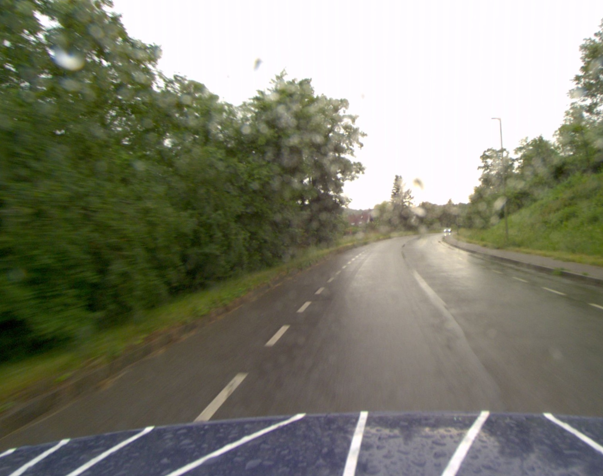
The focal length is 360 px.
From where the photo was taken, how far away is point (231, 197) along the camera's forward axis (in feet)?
35.3

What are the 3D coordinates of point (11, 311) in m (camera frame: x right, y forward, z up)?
(-2.96, 4.40, -0.77)

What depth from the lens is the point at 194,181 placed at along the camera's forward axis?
8.98 meters

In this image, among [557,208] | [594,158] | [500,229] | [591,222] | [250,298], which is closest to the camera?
[250,298]

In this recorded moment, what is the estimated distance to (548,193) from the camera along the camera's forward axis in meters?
26.8

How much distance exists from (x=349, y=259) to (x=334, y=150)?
27.3ft

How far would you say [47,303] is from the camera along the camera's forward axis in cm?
588

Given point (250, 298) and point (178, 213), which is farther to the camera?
point (178, 213)

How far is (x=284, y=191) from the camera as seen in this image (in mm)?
14786

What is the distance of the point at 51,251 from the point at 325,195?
21354 millimetres

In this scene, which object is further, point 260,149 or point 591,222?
point 591,222

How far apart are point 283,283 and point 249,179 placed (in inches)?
132

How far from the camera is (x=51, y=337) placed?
439cm

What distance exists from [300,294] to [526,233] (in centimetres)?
1615

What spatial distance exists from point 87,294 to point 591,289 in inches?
430

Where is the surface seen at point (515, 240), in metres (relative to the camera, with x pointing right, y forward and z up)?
(13.08, 19.75, -0.16)

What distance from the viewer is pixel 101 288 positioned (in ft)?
19.5

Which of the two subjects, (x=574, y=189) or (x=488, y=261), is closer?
(x=488, y=261)

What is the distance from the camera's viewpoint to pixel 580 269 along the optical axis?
34.1ft

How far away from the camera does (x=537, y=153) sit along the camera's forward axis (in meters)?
39.8

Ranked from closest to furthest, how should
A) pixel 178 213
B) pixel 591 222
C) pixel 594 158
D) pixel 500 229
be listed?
pixel 178 213
pixel 591 222
pixel 594 158
pixel 500 229

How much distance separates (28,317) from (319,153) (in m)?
21.7

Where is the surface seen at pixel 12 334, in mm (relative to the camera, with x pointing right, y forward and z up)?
(-2833, 4231, -971)
